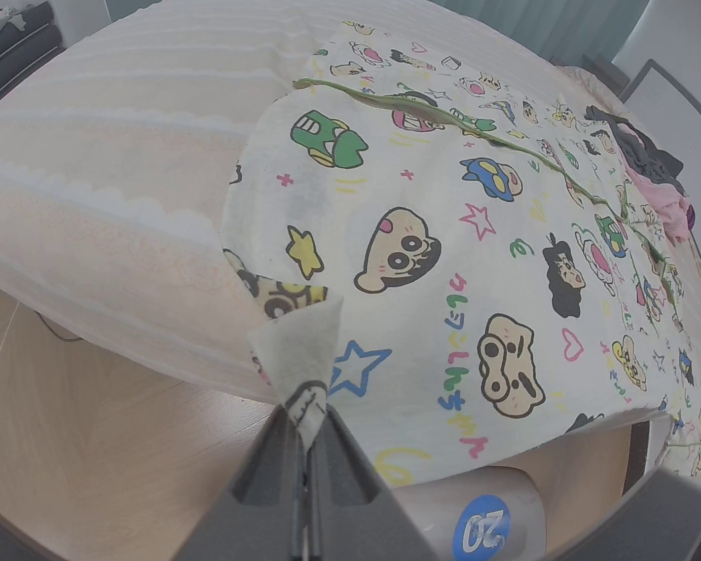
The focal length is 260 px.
> Checking: how far is the point at 294,208 from my camera right now? Answer in mm.
~123 mm
> Say the depth of the point at 134,322. Answer in mm.
~120 mm
> depth of the point at 90,113
Answer in mm.
~119 mm
> Which is closest to the camera between the point at 391,327 and the point at 383,179?
The point at 391,327
> Find the distance between the point at 537,243 and the camera. Answer in mm.
~160 mm
> How far does the point at 391,327 sit from the point at 294,208? Answer in mm.
~74 mm
> How far does the point at 510,281 lie from the point of view of this shot? Answer in mm.
~142 mm
